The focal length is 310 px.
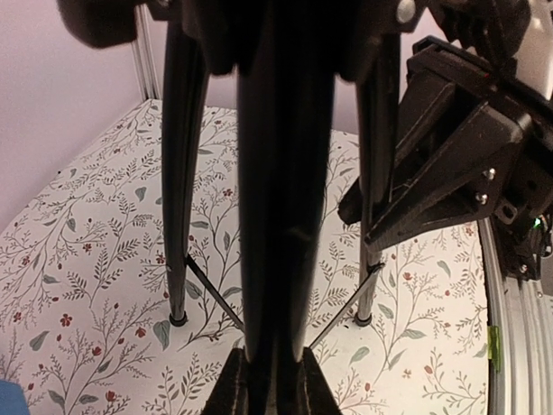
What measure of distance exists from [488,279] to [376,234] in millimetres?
341

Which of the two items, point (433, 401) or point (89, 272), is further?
point (89, 272)

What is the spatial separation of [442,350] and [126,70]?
0.76 meters

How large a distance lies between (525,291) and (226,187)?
461 mm

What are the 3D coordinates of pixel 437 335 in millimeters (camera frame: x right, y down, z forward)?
(179, 142, 291)

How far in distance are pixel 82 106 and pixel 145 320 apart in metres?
0.45

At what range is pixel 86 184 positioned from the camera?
0.44 metres

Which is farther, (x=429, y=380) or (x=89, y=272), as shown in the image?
(x=89, y=272)

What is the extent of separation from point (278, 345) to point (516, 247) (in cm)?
46.7

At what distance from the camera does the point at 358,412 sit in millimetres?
238

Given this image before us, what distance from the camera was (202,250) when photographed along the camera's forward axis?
1.200 ft

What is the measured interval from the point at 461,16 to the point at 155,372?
344mm

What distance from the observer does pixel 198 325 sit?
299 millimetres

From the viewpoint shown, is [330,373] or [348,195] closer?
[348,195]

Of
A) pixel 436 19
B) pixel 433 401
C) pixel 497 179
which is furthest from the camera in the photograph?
pixel 433 401

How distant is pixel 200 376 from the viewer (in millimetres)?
260

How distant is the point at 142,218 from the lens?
0.40 meters

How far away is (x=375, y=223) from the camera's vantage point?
0.12m

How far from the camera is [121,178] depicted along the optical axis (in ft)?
1.50

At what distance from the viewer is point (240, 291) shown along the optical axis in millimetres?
329

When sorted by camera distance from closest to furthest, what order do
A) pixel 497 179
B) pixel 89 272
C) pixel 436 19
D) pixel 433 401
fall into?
pixel 436 19, pixel 497 179, pixel 433 401, pixel 89 272

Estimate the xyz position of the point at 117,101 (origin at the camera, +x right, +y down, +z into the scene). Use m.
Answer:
(-0.351, -0.235, 0.592)

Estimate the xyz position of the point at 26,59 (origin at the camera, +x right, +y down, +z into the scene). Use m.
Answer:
(-0.405, -0.240, 0.344)
